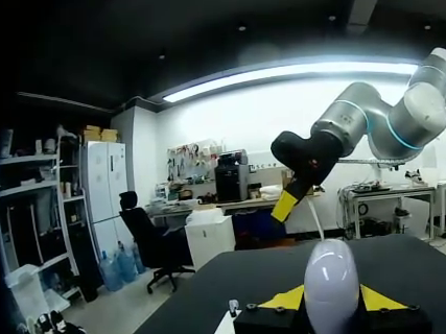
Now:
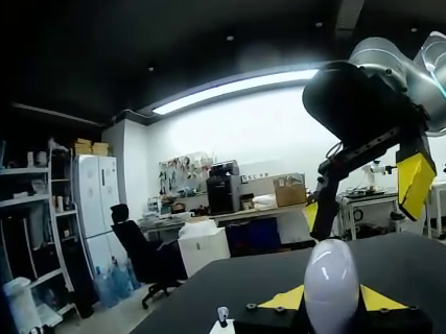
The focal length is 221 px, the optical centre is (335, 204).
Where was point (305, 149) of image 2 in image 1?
hidden
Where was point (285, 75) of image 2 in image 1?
[297, 67]
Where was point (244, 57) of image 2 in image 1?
[256, 48]
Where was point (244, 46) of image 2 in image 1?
[257, 37]
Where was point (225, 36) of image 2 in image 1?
[237, 26]
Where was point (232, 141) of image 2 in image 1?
[241, 130]
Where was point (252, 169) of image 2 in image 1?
[260, 159]
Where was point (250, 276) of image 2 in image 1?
[256, 269]
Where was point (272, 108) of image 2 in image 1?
[282, 99]
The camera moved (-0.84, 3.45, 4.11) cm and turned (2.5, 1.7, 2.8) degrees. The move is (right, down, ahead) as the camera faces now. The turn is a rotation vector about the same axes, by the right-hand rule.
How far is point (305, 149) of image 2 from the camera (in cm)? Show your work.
In image 1: hidden, so can't triangulate
Depth by eye ~ 302.1 cm
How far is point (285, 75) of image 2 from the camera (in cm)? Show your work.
In image 1: (297, 67)
Lens distortion: too large to triangulate
Depth by eye ~ 251.0 cm
